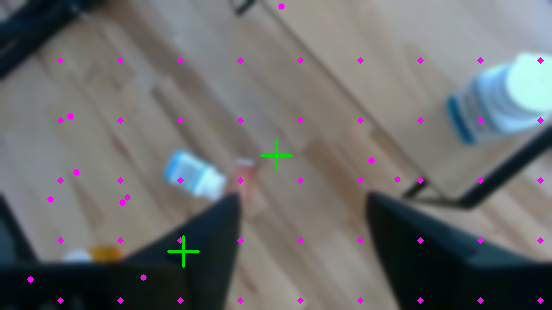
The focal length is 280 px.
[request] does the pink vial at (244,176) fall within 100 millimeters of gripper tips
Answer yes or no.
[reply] no
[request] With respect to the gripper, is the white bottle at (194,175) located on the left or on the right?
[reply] From what I can see, left.
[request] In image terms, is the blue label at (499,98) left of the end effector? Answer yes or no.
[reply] no
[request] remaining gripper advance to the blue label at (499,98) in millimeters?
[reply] Looks like 94 millimeters.
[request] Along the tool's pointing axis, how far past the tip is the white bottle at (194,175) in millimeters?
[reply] 270 millimeters ahead.
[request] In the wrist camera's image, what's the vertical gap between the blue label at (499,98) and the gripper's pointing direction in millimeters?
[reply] Looks like 26 millimeters up.
